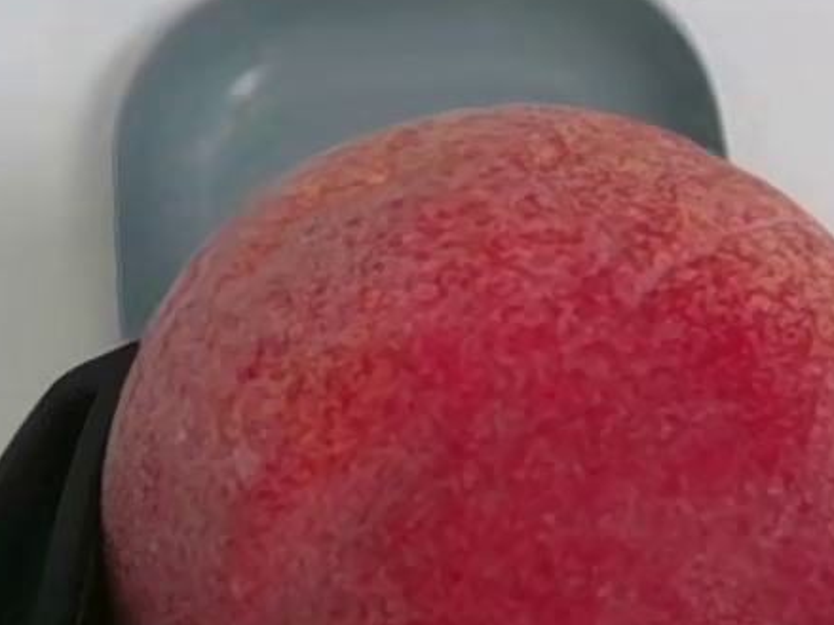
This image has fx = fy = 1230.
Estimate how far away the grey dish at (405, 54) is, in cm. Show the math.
True size ≈ 13.0 cm
Edges: (113, 181), (665, 9)
Size in pixels = √((665 - 113)² + (181 - 9)²) = 578 px
Depth = focal length × true size / size in pixels = 1230 × 13.0 / 578 = 27.7 cm
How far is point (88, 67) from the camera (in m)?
0.299
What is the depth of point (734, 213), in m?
0.092
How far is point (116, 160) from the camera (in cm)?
27.2
